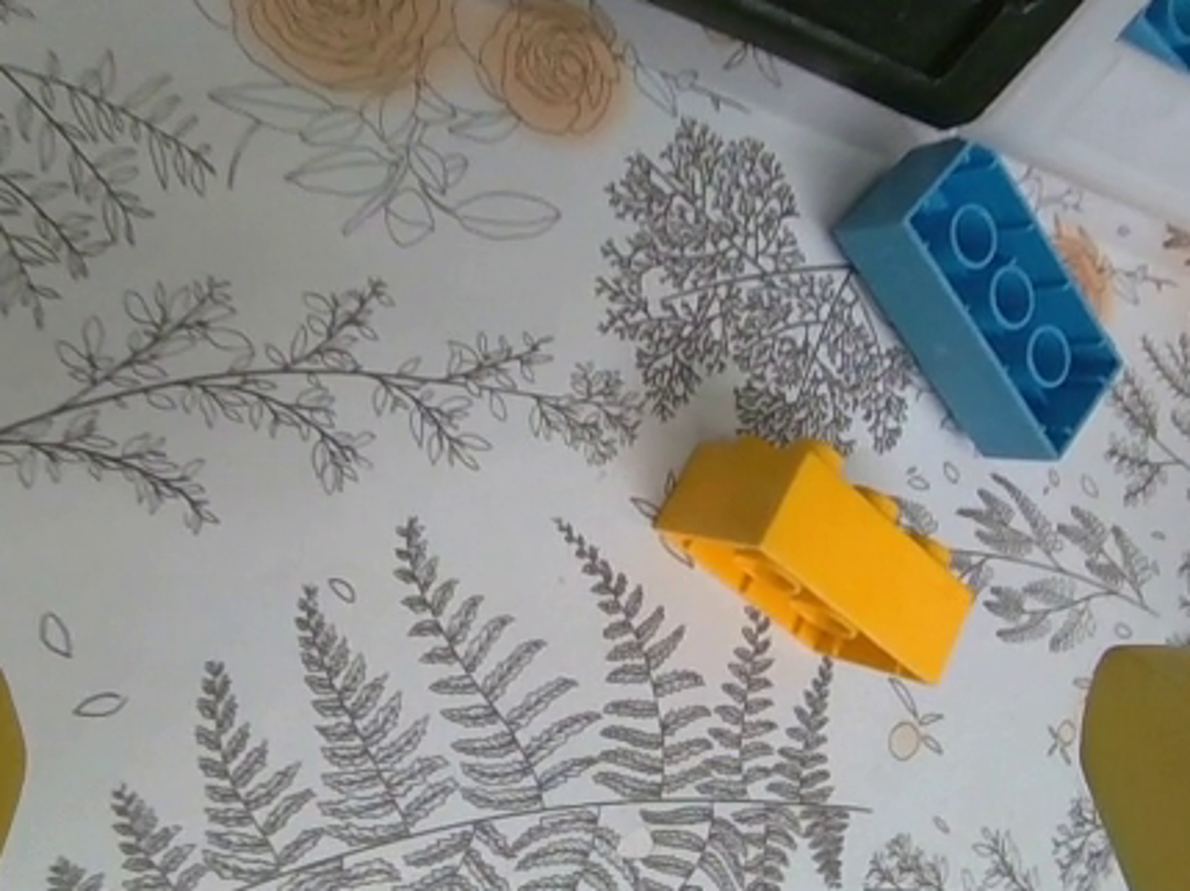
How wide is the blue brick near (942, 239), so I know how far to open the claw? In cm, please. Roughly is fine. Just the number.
4
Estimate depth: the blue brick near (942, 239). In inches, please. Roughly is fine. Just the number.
8
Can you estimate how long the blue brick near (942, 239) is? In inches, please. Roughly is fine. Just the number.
3
